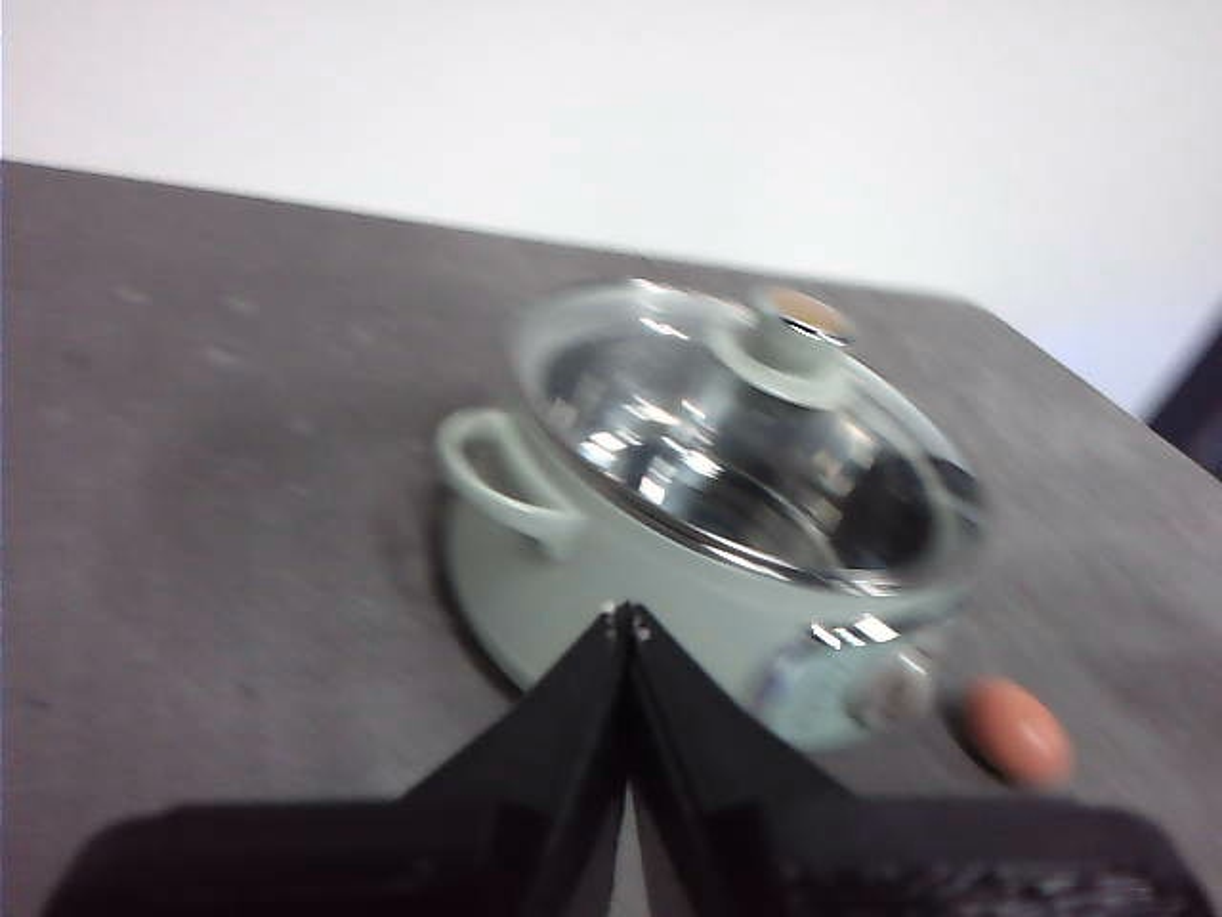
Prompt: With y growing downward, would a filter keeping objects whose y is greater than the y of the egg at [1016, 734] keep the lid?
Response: No.

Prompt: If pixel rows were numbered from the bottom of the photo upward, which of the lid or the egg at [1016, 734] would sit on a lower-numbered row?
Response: The egg.

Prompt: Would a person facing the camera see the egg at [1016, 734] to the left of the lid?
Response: Yes.

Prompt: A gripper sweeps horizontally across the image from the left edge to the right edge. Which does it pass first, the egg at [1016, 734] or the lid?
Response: The lid.

